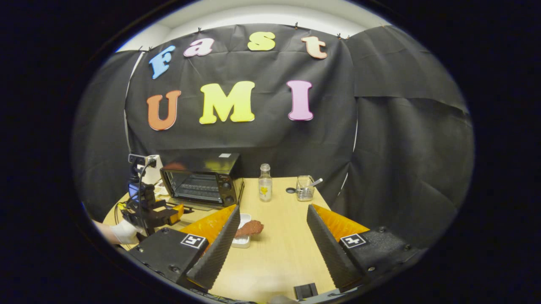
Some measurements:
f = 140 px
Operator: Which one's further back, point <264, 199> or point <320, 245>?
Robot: I think point <264, 199>.
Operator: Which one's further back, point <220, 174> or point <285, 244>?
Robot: I think point <220, 174>.
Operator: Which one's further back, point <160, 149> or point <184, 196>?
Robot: I think point <160, 149>.
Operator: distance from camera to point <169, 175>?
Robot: It's about 47.9 centimetres away.
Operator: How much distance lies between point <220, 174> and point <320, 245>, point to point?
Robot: The distance is about 42.2 centimetres.
